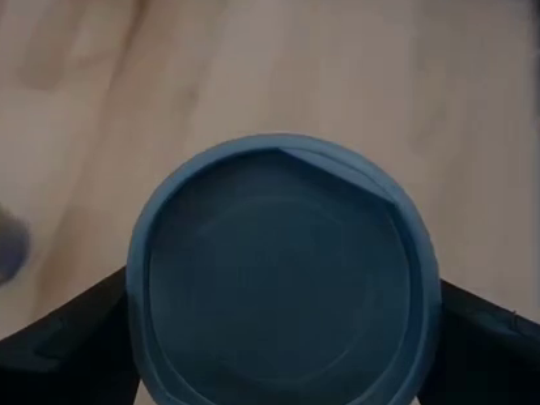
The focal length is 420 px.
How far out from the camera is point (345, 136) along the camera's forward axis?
0.423 metres

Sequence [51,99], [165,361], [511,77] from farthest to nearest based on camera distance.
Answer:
[511,77]
[51,99]
[165,361]

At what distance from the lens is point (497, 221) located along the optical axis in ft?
1.368

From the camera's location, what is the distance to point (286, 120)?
41.7cm

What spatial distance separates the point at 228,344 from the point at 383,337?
3.4 cm

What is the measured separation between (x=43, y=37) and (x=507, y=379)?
467mm

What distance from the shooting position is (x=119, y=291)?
8.2 cm

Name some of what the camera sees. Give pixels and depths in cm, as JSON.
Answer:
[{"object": "side wall", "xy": [136, 306], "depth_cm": 8.4}, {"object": "grey-topped can", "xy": [279, 281], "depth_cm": 9.8}]

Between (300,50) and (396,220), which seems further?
(300,50)

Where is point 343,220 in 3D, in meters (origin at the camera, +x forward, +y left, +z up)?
(0.096, -0.016, -0.004)

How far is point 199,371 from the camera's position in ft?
0.300

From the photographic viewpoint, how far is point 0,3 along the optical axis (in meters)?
0.411

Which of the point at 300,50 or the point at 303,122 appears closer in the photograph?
the point at 303,122

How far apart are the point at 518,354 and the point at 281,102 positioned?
14.96 inches

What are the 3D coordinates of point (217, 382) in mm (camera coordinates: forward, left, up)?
(91, 12, -40)

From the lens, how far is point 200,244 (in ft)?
0.319

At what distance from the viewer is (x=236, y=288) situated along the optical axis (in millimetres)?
98

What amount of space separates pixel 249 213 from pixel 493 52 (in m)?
0.507
